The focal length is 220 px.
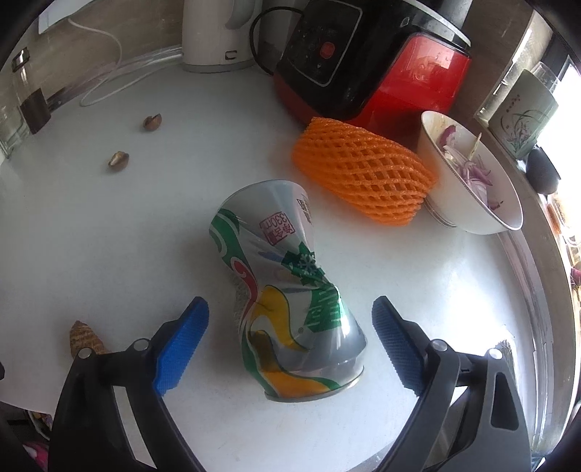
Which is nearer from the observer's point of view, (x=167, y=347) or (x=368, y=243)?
(x=167, y=347)

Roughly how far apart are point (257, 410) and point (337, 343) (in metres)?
0.09

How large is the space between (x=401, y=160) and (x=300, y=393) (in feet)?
0.53

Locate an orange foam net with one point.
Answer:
[363,171]

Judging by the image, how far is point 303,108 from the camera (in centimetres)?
21.4

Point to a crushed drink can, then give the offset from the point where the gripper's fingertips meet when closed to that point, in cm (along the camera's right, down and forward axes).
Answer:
[287, 287], offset (-0.2, -1.7, -4.0)

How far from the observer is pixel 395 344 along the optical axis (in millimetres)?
81

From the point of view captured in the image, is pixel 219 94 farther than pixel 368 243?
Yes

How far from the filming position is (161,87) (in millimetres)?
255

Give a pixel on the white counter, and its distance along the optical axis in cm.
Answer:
[109,236], 14.3 cm

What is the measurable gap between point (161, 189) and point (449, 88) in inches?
13.03

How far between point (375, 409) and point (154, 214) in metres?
0.23

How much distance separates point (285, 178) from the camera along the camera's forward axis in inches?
7.79

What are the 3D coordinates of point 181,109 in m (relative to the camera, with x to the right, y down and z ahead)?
(-0.140, -0.168, 0.229)

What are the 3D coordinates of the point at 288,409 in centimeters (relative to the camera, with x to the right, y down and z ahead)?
(-0.1, 11.1, 11.4)

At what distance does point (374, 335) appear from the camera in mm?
146

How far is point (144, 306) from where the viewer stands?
127 millimetres

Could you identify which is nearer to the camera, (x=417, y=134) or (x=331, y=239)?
(x=331, y=239)

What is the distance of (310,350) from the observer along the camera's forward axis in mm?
76

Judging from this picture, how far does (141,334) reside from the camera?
0.12 m
